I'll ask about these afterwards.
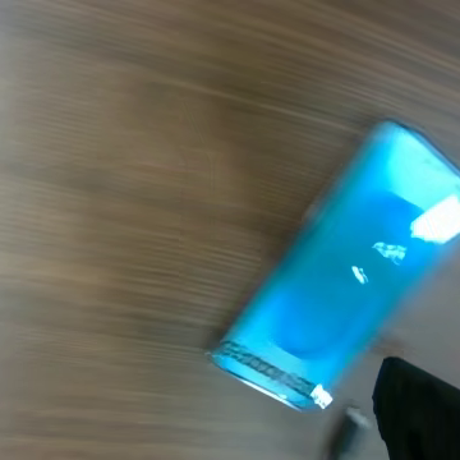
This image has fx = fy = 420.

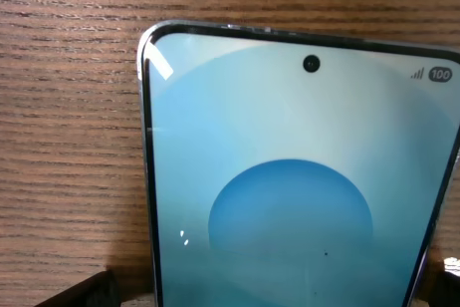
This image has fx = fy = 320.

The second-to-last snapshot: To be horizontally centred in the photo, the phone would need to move left.
